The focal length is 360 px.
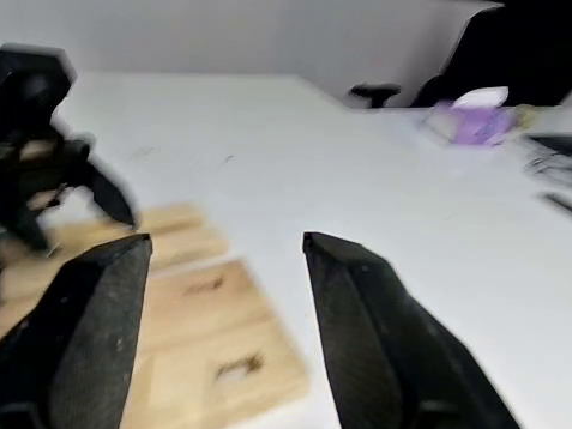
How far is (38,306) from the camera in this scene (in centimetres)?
5.9

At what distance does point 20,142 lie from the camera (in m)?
0.261

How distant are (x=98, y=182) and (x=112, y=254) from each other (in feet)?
0.856

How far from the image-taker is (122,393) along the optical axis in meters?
0.074

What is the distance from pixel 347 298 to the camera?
0.072 metres

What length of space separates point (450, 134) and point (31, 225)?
0.800 meters

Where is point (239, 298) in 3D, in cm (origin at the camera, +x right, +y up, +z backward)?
(-4.3, -7.7, -32.5)

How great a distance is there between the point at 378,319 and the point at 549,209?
0.717m

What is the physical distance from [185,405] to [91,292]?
0.683 ft

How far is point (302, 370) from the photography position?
274 millimetres

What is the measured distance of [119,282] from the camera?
0.243ft

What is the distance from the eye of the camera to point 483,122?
32.03 inches

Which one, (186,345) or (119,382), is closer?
(119,382)

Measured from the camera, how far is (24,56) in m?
0.246

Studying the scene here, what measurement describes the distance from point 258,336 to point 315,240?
0.224m

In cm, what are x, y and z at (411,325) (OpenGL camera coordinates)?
(2.1, -1.8, -6.3)

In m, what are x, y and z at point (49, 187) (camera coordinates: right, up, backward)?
(-0.194, 0.022, -0.280)

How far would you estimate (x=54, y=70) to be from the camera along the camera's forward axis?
25.4 centimetres
